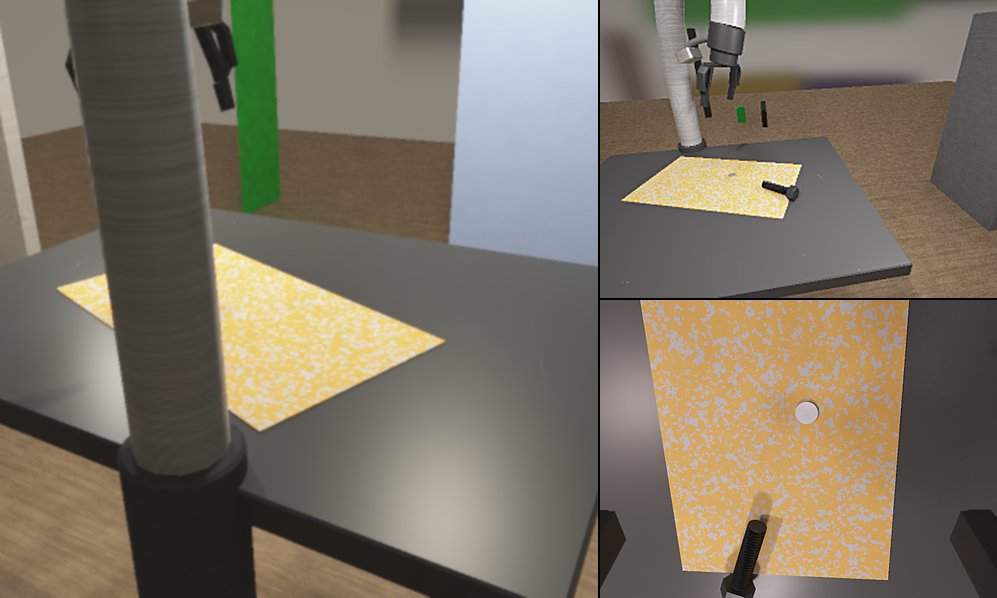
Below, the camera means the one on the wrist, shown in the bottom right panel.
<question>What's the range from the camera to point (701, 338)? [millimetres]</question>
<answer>Approx. 281 mm.</answer>
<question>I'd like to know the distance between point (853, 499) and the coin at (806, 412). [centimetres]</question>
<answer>Approx. 9.6 cm.</answer>
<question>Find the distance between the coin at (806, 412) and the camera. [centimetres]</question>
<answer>Approx. 29.2 cm.</answer>
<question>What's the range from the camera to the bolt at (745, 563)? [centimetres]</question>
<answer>Approx. 32.0 cm.</answer>
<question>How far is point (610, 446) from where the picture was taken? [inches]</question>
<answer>Approx. 12.7 in.</answer>
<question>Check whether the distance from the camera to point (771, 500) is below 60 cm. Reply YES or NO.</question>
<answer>YES.</answer>
